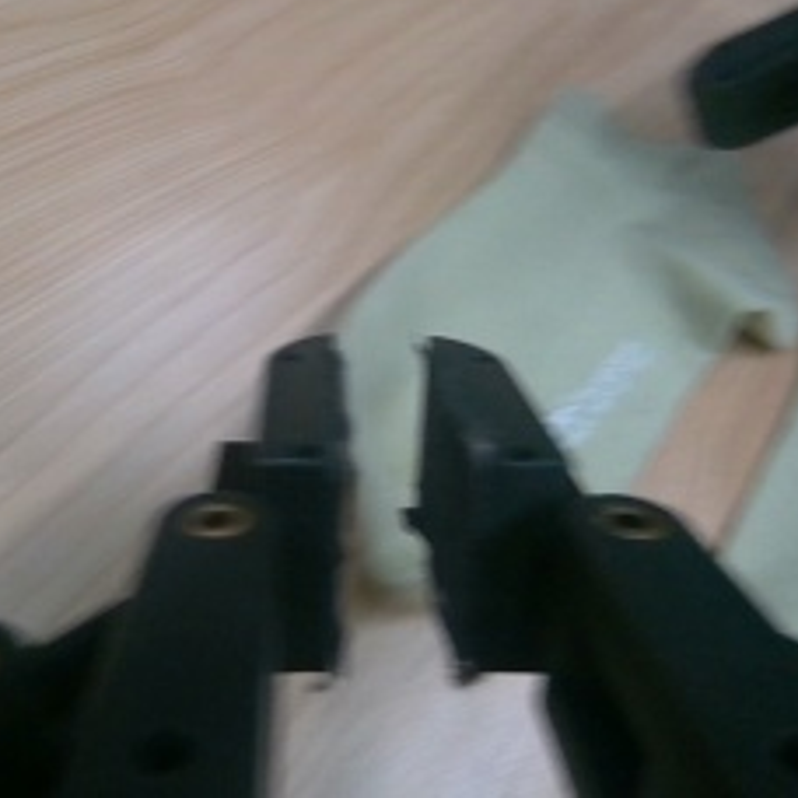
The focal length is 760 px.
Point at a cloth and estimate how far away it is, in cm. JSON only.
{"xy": [600, 267], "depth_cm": 21.0}
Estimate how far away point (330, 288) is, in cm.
18.4
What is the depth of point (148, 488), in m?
0.148
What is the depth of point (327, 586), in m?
0.081
